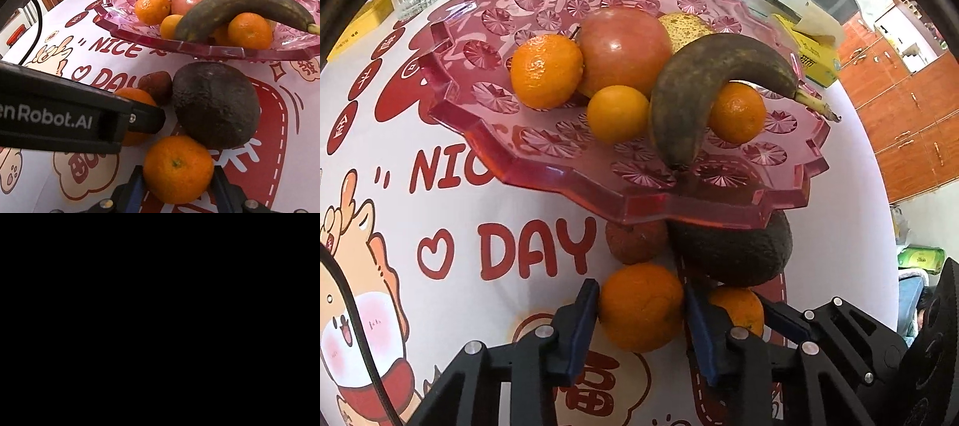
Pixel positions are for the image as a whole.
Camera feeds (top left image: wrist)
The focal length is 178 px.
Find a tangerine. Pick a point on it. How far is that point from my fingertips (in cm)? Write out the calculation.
Where the fingertips would meet: pixel (179, 172), depth: about 12.9 cm
Tangerine: pixel (178, 169), depth: about 9.9 cm
Ahead = object depth - fingertip depth = 9.9 - 12.9 = -3.0 cm
Right of the fingertips: about -0.1 cm
Down from the fingertips: about -1.1 cm
Straight-line distance = sqrt(ahead^2 + right^2 + down^2) = sqrt((-3.0)^2 + (-0.1)^2 + (-1.1)^2) = 3.2 cm
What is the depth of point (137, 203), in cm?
9.3
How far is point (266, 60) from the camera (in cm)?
8.7
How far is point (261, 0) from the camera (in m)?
0.113
